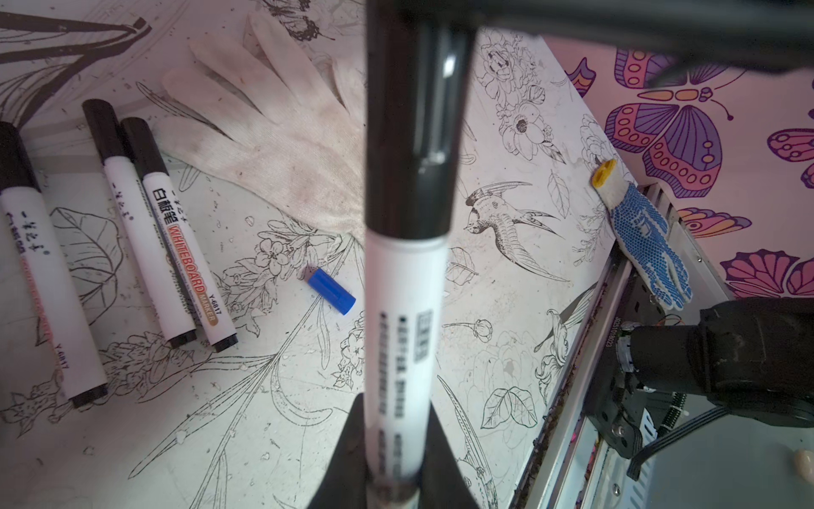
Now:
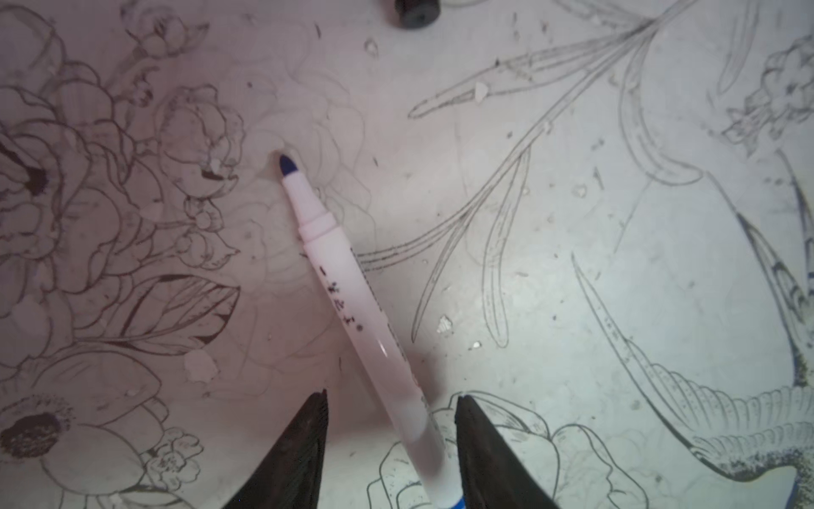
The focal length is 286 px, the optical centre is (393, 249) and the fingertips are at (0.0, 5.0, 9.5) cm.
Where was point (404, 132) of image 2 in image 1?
[128, 490]
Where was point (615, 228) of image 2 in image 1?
[295, 464]
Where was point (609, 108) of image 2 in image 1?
[267, 405]
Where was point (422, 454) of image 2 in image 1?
out of view
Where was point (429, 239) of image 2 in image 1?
out of view
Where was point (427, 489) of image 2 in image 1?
out of view
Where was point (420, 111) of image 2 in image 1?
[137, 470]
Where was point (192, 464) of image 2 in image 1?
out of view
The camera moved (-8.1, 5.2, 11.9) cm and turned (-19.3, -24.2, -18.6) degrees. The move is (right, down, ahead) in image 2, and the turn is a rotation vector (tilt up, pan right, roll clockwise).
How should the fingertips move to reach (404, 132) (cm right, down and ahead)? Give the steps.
Match in image 1: (128, 490)
Lens distortion: small, but non-square pixels can throw off triangulation
Depth by eye ≈ 9.3 cm
Right of the camera ≈ 0.4 cm
Down from the camera ≈ -3.6 cm
Offset = (right, down, depth) − fingertips = (0.4, -3.6, 9.3) − (0.0, 5.0, 9.5) = (0.4, -8.6, -0.2) cm
Between the fingers? no
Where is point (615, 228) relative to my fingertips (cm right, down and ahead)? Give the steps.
Match in image 1: (295, 464)
Lens distortion: small
With the camera's turn undone = (295, 464) rotated by (19.3, 24.2, 18.6) degrees = (388, 316)
Shift in x = 388 − 615 = -227 px
Pixels from centre = 388 − 393 = -5 px
Depth = (focal length × move right − pixels from centre × move ahead) / shift = (286 × (-8.1) − (-5) × 11.9) / (-227) = (-2316.6 − (-59.5)) / (-227) = -2257.1 / (-227) = 9.9 cm
Right of the camera = (x − centre x) × depth / focal length = (615 − 393) × 9.9 / 286 = 7.7 cm
Down from the camera = (y − centre y) × depth / focal length = (228 − 249) × 9.9 / 286 = -0.7 cm
Offset = (right, down, depth) − fingertips = (7.7, -0.7, 9.9) − (0.0, 5.0, 9.5) = (7.7, -5.7, 0.4) cm
Between the fingers? no
